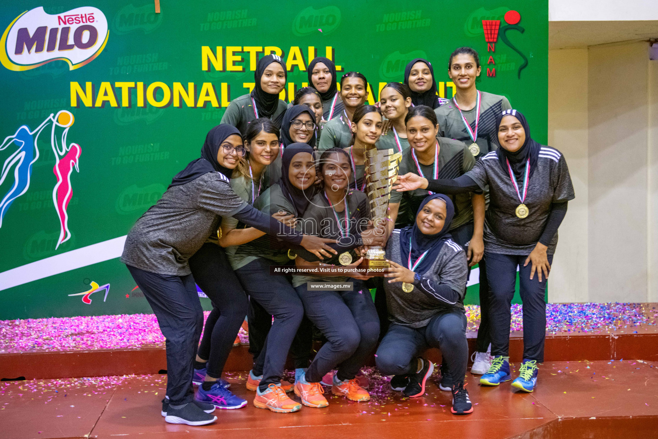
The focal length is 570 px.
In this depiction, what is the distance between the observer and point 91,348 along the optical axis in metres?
3.61

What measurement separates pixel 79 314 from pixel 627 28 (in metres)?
5.48

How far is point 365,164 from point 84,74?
2798mm

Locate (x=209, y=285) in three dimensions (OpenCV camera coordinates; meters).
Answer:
(-0.62, 0.34, 2.96)

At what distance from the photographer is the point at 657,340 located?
148 inches

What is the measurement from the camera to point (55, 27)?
4.62 metres

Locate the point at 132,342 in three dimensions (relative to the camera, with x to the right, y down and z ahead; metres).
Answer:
(-1.30, 0.81, 3.77)

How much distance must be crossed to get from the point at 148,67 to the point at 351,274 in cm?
279

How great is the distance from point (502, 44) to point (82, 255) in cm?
400

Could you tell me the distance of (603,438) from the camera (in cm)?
282

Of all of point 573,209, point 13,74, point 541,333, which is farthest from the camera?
point 573,209

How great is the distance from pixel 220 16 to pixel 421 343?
10.6 ft

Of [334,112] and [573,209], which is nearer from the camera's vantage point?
[334,112]

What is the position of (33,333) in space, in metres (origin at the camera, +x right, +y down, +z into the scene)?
(-2.14, 0.83, 4.13)

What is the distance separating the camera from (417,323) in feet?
10.2

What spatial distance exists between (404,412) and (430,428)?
0.72 ft

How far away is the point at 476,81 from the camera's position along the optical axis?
196 inches

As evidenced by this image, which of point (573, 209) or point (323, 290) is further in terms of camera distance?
point (573, 209)

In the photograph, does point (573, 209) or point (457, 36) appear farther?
point (573, 209)

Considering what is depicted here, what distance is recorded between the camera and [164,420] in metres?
2.80

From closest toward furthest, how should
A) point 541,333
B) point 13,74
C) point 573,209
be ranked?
point 541,333 → point 13,74 → point 573,209

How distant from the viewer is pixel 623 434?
282 centimetres

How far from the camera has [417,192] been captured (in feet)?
10.7
